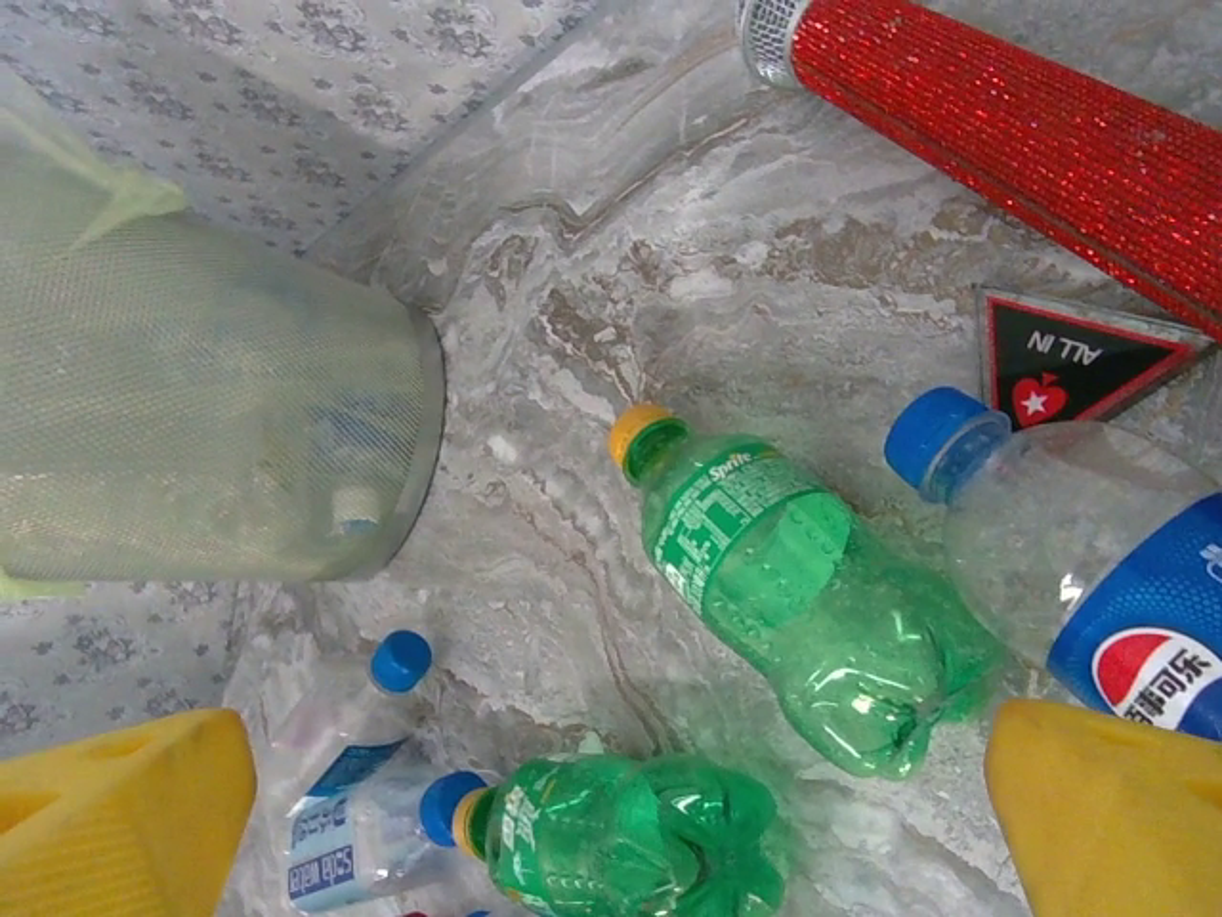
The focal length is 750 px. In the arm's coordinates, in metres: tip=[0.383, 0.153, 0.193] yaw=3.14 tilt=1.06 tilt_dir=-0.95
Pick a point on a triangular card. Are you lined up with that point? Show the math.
Triangular card: at (1060, 352)
Where the gripper would land if lowered vertically: (1074, 722)
Offset right in the picture ≈ 0.021 m
Offset up in the picture ≈ 0.103 m
Picture right, in the arm's axes = (cos(yaw), sin(yaw)) = (cos(3.14), sin(3.14)) = (-1.000, 0.002)
Picture up, in the arm's axes = (-sin(yaw), cos(yaw)) = (-0.002, -1.000)
Move = offset right · picture right + offset up · picture up = 0.021 · (-1.000, 0.002) + 0.103 · (-0.002, -1.000) = (-0.021, -0.103) m
Target = tip + move = (0.383, 0.153) + (-0.021, -0.103) = (0.362, 0.050) m
Length of the move = √((-0.021)² + (-0.103)²) = 0.105 m
Lined up (within 0.02 m)? 0.105 ≥ 0.02, so no
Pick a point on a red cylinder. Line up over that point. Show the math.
Red cylinder: at (1012, 134)
Where the gripper would land if lowered vertically: (1074, 722)
Offset right in the picture ≈ 0.030 m (measured in the arm's xy plane; from this camera angle, the point appears left of the landing spot)
Offset up in the picture ≈ 0.158 m
Picture right, in the arm's axes = (cos(yaw), sin(yaw)) = (cos(3.14), sin(3.14)) = (-1.000, 0.002)
Picture up, in the arm's axes = (-sin(yaw), cos(yaw)) = (-0.002, -1.000)
Move = offset right · picture right + offset up · picture up = 0.030 · (-1.000, 0.002) + 0.158 · (-0.002, -1.000) = (-0.030, -0.158) m
Target = tip + move = (0.383, 0.153) + (-0.030, -0.158) = (0.353, -0.005) m
Length of the move = √((-0.030)² + (-0.158)²) = 0.161 m
Lined up before the move (within 0.02 m)? 0.161 ≥ 0.02, so no
